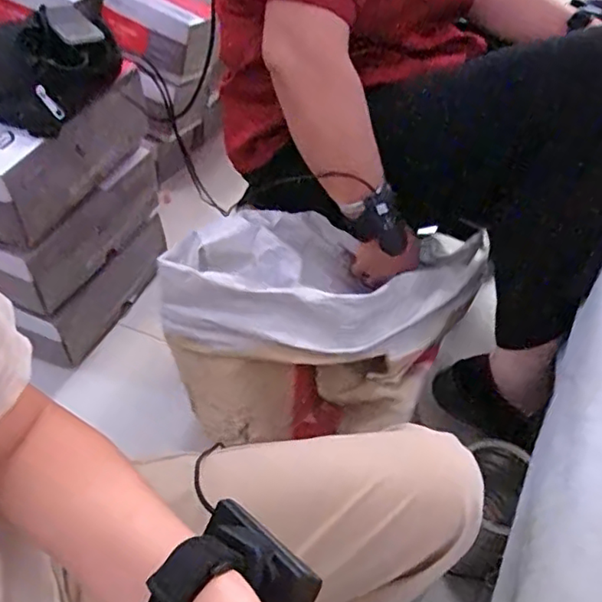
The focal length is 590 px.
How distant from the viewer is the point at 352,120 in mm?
655

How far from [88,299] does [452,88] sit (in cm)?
66.5

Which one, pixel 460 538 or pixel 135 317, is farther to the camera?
pixel 135 317

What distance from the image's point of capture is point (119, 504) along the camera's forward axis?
1.051ft

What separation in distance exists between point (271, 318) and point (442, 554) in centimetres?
33.6

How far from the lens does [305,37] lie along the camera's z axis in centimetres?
62.4

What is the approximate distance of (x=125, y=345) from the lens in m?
1.03

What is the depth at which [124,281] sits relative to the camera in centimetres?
103.8

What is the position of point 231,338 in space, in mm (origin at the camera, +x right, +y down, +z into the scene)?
(-83, 45, 711)

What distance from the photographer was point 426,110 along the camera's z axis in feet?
2.53

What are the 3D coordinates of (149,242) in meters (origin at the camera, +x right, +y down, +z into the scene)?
(-0.267, -0.103, 1.060)

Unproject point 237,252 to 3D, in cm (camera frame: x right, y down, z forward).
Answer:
(-8.2, -6.2, 77.0)

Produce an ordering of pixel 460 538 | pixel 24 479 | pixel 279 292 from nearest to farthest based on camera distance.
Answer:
1. pixel 24 479
2. pixel 460 538
3. pixel 279 292

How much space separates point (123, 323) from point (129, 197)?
219mm

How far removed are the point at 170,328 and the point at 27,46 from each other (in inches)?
16.46

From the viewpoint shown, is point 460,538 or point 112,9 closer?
point 460,538

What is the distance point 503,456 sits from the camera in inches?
30.46

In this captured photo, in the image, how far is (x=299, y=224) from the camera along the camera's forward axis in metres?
0.80

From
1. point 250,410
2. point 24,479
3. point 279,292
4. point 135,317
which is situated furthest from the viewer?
point 135,317

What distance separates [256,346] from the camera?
71.0 centimetres

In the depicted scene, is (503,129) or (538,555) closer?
(538,555)

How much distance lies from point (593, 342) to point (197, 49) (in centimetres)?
87.0

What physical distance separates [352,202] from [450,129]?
189mm
